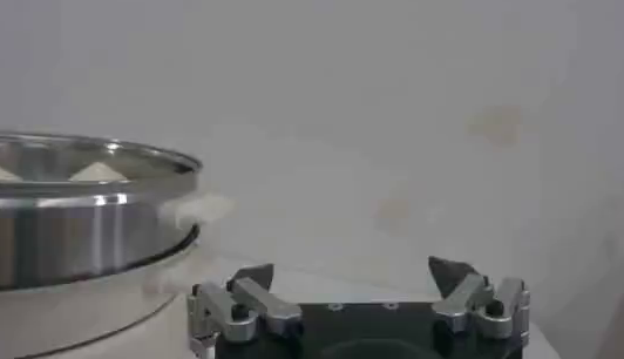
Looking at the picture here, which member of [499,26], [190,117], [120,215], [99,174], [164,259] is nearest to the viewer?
[120,215]

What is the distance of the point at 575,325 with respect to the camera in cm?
65.1

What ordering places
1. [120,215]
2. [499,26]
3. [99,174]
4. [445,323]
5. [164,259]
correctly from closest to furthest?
[445,323], [120,215], [164,259], [99,174], [499,26]

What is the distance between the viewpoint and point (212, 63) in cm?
72.0

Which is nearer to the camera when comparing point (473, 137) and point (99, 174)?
point (99, 174)

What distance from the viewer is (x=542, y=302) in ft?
2.144

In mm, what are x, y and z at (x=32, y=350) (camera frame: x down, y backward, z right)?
(124, -290, -204)

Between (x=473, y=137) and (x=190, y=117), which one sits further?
(x=190, y=117)

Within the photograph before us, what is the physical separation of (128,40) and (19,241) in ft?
1.943

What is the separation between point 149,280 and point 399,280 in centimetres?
47.3

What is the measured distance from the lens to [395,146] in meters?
0.660

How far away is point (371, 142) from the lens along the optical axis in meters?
0.668

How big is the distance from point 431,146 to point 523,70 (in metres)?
0.192

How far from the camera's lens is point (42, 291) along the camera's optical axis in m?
0.277

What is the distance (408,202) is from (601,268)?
0.352 metres

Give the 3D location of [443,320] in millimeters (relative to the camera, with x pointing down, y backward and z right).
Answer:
(48, -127, 45)

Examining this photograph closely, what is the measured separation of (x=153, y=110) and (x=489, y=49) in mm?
621

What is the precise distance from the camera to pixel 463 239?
661 mm

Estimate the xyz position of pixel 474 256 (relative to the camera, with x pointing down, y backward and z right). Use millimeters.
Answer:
(136, -661, 289)

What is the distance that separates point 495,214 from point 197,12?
2.132ft

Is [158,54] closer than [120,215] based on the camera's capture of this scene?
No

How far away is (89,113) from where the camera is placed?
2.555 ft

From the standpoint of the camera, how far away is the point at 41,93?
79.3 centimetres
